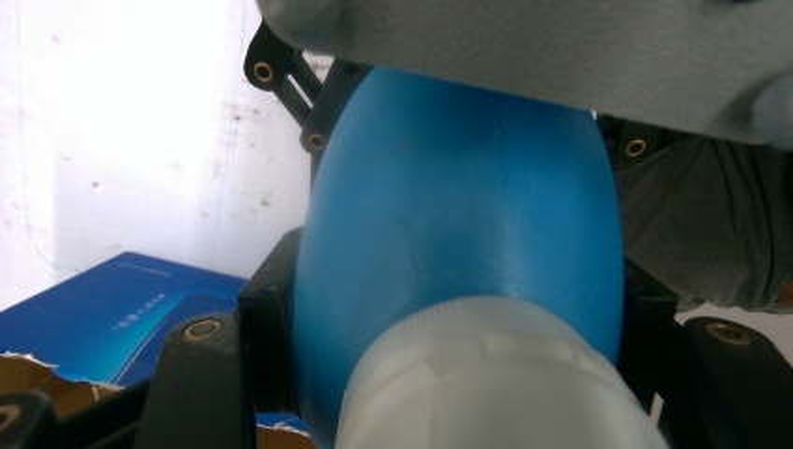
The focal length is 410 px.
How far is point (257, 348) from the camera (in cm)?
7.9
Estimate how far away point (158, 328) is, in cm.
29.1
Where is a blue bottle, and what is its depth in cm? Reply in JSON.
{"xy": [466, 210], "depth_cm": 6.7}
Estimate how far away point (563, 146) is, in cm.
7.1
